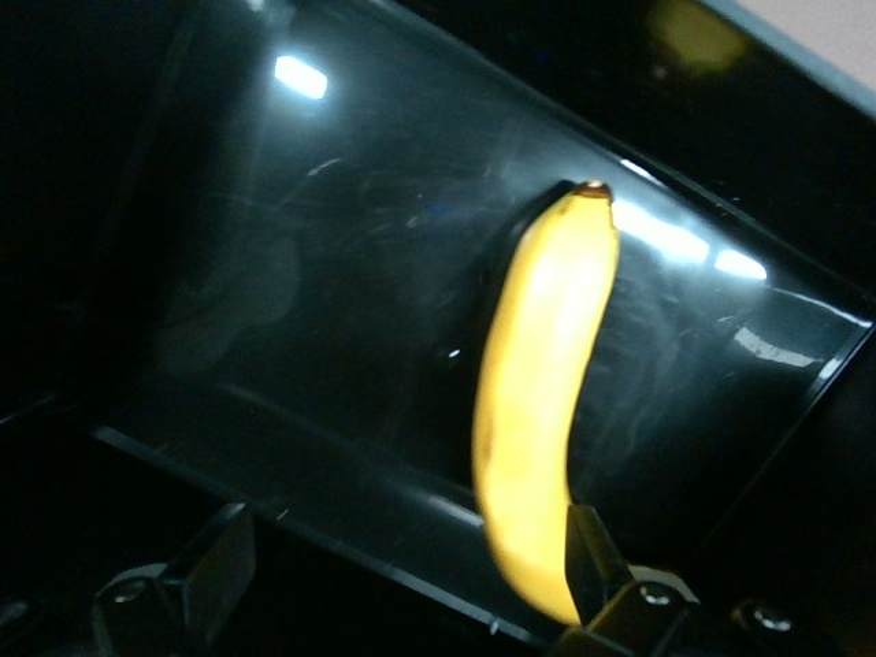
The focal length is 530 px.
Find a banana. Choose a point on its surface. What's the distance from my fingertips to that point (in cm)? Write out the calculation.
Where the fingertips would meet: at (409, 534), depth ≈ 16.4 cm
Banana: at (541, 385), depth ≈ 18.8 cm
Ahead = object depth - fingertip depth = 18.8 - 16.4 = 2.4 cm
Right of the fingertips ≈ 4.5 cm
Down from the fingertips ≈ -4.4 cm
Total distance = √(ahead² + right² + down²) = √(2.4² + 4.5² + (-4.4)²) = 6.7 cm
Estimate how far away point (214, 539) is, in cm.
12.8
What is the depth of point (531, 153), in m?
0.206
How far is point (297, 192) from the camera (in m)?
0.212
